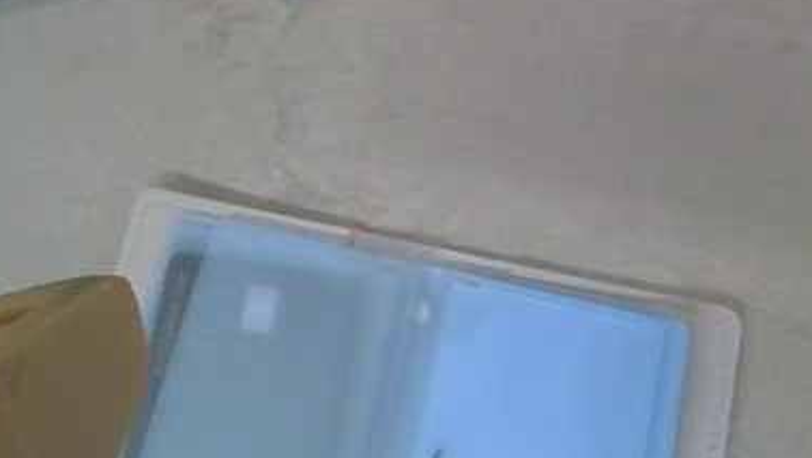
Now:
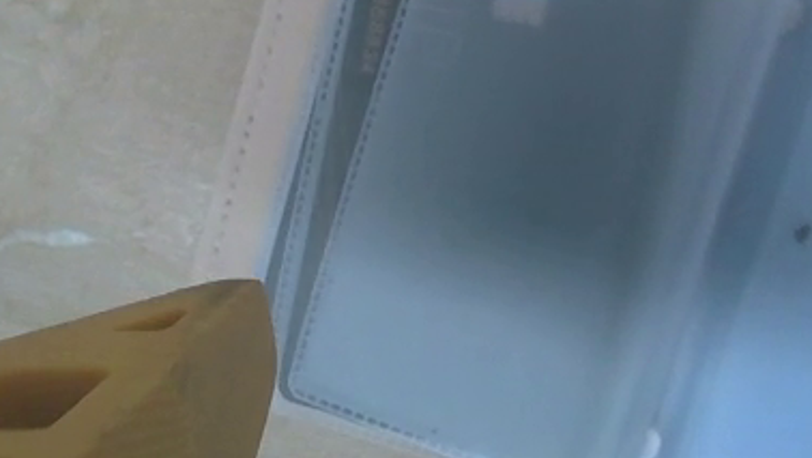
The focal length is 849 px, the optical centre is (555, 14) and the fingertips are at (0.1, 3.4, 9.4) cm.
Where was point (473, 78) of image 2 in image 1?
[227, 372]
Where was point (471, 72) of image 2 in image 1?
[225, 368]
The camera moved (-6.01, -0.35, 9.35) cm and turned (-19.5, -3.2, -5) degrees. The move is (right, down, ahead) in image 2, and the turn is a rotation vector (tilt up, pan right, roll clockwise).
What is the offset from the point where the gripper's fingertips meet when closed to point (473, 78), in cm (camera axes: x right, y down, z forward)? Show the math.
Match in image 1: (227, 372)
Lens distortion: small
With the camera's turn undone = (227, 372) rotated by (19.5, 3.2, 5) degrees = (287, 36)
Disparity in x = 287 - 473 = -186 px
Pixels from centre = 287 - 555 = -268 px
Depth = (focal length * move right - pixels from centre * move ahead) / disparity = (849 * (-6.01) - (-268) * 9.35) / (-186) = (-5102.49 - (-2505.8)) / (-186) = -2596.69 / (-186) = 14.0 cm
Right of the camera = (x - centre x) * depth / focal length = (473 - 555) * 14.0 / 849 = -1.4 cm
Down from the camera = (y - centre y) * depth / focal length = (78 - 14) * 14.0 / 849 = 1.1 cm
Offset = (right, down, depth) - fingertips = (-1.4, 1.1, 14.0) - (0.1, 3.4, 9.4) = (-1.5, -2.3, 4.6) cm
Between the fingers? no
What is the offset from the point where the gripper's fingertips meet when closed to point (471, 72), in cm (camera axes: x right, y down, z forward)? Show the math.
Match in image 1: (225, 368)
Lens distortion: small
With the camera's turn undone = (225, 368) rotated by (19.5, 3.2, 5) degrees = (285, 32)
Disparity in x = 285 - 471 = -186 px
Pixels from centre = 285 - 555 = -270 px
Depth = (focal length * move right - pixels from centre * move ahead) / disparity = (849 * (-6.01) - (-270) * 9.35) / (-186) = (-5102.49 - (-2524.5)) / (-186) = -2577.99 / (-186) = 13.9 cm
Right of the camera = (x - centre x) * depth / focal length = (471 - 555) * 13.9 / 849 = -1.4 cm
Down from the camera = (y - centre y) * depth / focal length = (72 - 14) * 13.9 / 849 = 0.9 cm
Offset = (right, down, depth) - fingertips = (-1.4, 0.9, 13.9) - (0.1, 3.4, 9.4) = (-1.5, -2.5, 4.5) cm
Between the fingers? no
